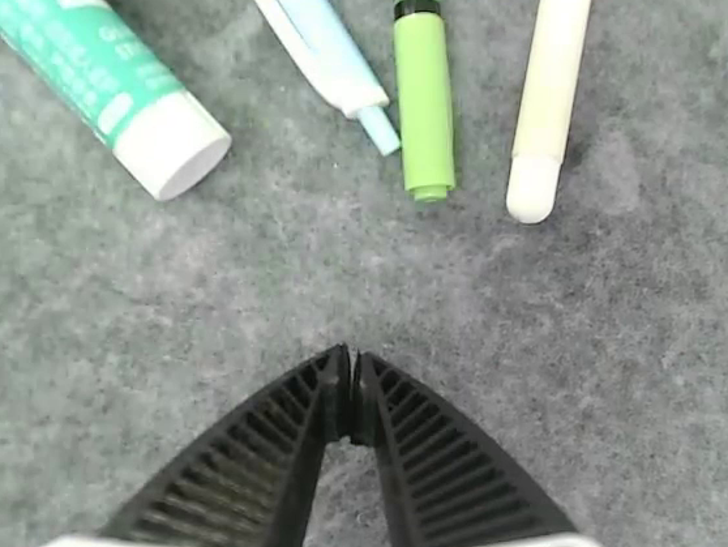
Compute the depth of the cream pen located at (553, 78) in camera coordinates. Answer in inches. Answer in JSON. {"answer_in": 5.5}
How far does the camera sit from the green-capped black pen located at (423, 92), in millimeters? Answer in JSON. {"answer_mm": 131}
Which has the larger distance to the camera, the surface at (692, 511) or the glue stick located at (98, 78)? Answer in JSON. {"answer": "surface at (692, 511)"}
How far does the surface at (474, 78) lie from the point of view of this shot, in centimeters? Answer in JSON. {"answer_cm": 14.4}
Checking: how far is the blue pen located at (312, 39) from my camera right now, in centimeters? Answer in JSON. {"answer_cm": 13.5}
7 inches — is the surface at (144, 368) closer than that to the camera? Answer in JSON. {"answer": true}
